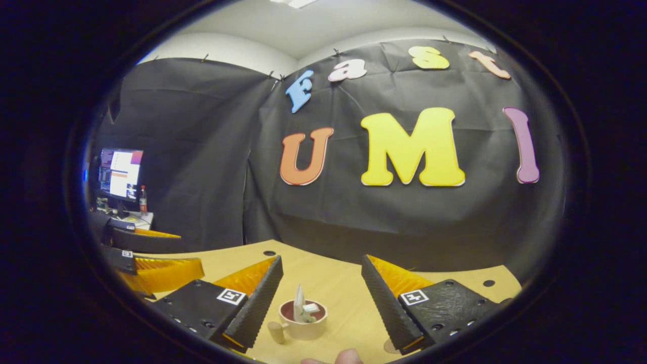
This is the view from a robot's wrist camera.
Between the spot at pixel (398, 109) and the wooden desktop near (333, 283), the distance is 70.5 cm.
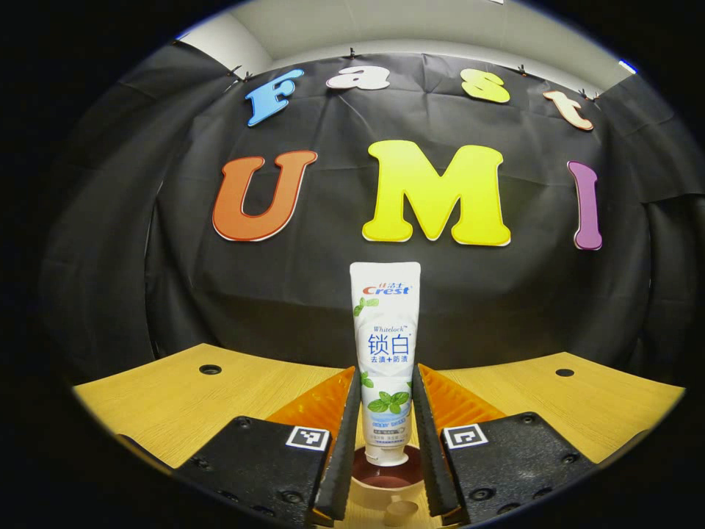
Between the spot at pixel (285, 417) and the spot at pixel (527, 177), the distance is 67.5 cm.
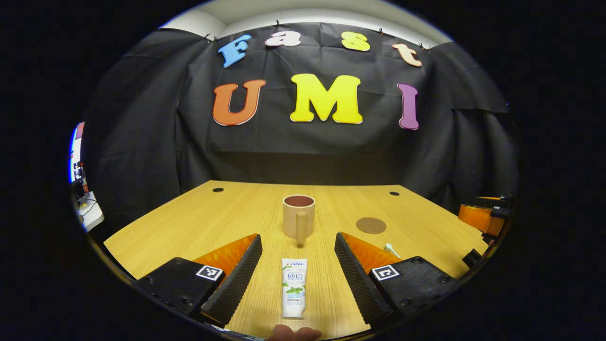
Between the spot at pixel (246, 128) and the coaster near (371, 225), the distance is 65.7 cm.
